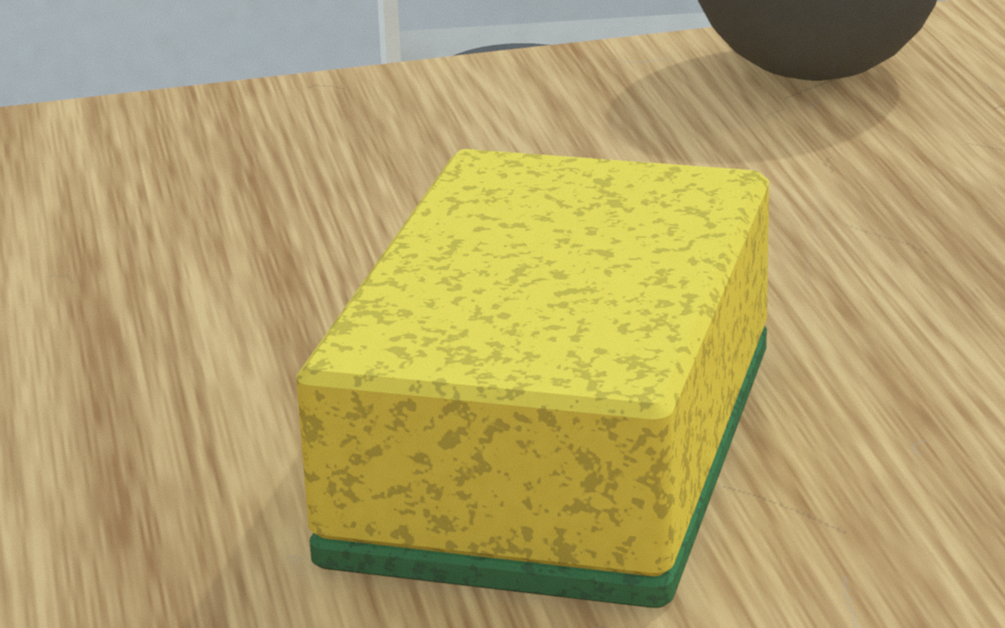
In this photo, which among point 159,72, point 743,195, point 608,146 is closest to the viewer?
point 743,195

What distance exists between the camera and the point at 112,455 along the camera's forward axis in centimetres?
49.5

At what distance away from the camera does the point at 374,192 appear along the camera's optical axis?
0.605m

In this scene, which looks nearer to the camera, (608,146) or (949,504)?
(949,504)

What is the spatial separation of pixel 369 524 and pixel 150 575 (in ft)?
0.139

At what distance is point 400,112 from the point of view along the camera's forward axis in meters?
0.650

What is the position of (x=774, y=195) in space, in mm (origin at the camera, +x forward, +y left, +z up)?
(596, -65, 28)

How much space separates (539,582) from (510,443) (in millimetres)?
28

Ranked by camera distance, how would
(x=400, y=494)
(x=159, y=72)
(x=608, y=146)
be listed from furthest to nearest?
(x=159, y=72) → (x=608, y=146) → (x=400, y=494)

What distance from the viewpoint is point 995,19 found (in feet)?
2.285

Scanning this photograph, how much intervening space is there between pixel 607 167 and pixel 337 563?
0.356 ft

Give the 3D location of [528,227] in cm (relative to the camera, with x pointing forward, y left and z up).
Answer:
(48.8, -0.5, 1.7)

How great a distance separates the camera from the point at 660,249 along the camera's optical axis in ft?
1.564

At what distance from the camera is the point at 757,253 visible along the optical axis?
1.641 ft

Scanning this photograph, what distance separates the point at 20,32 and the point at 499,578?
2574 mm

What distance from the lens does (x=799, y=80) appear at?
661 mm

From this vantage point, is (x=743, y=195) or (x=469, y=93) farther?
(x=469, y=93)

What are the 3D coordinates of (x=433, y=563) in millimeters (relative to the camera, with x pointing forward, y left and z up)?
(447, 12, -45)

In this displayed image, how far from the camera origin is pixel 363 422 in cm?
43.8

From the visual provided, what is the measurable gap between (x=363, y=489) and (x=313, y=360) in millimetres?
25

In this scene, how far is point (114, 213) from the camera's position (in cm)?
59.9

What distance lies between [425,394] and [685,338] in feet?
0.157

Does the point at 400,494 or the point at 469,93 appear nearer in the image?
the point at 400,494
